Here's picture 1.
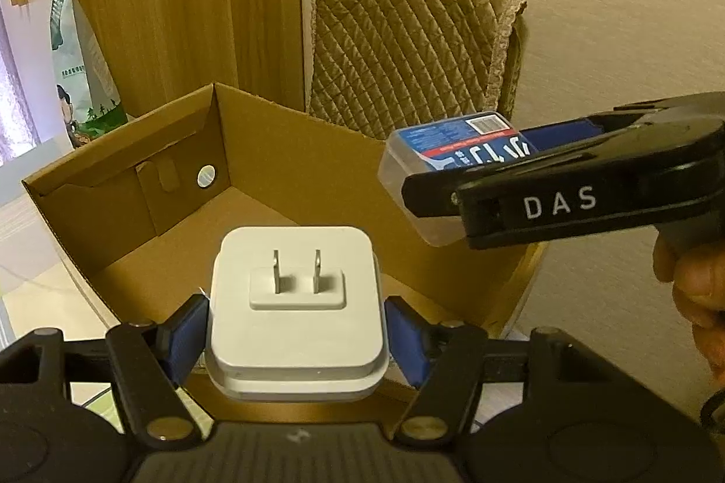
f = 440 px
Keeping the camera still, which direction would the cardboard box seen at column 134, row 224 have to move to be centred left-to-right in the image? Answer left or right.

right

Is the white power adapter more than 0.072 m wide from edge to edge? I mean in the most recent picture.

nope

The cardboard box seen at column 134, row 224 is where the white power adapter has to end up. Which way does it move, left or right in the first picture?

left

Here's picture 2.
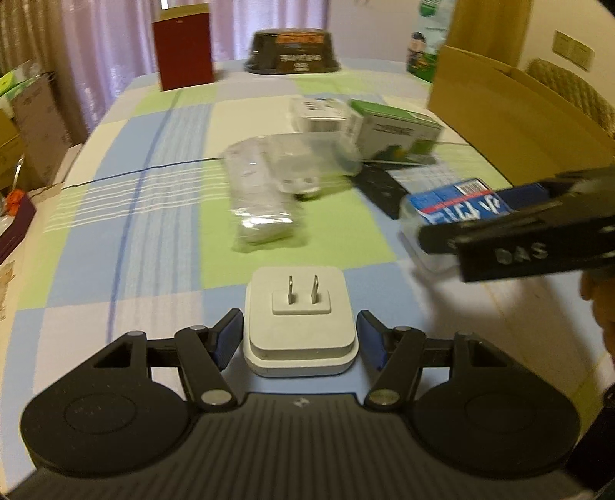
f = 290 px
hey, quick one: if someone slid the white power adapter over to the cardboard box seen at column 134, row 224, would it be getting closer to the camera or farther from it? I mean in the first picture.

farther

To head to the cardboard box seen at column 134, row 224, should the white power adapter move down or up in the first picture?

up

